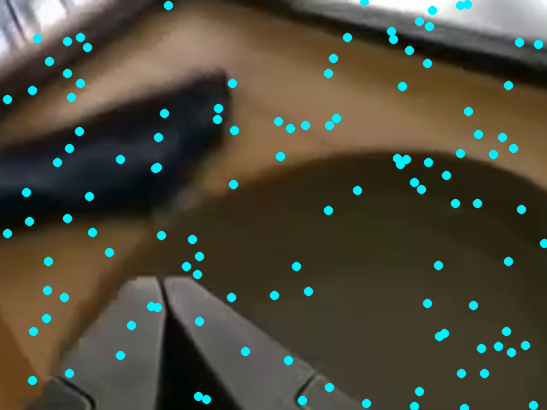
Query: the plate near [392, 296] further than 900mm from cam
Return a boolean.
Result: False
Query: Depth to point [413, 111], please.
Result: 513mm.
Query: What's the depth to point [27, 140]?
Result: 652mm.
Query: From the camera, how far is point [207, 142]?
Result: 565mm.
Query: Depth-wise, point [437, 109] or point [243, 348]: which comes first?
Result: Point [243, 348].
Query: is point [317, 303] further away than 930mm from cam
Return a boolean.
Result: False
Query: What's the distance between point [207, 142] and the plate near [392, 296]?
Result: 217mm.
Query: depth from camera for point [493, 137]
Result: 469mm.
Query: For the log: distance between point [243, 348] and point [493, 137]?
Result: 408mm.
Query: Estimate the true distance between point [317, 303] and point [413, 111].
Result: 165mm.
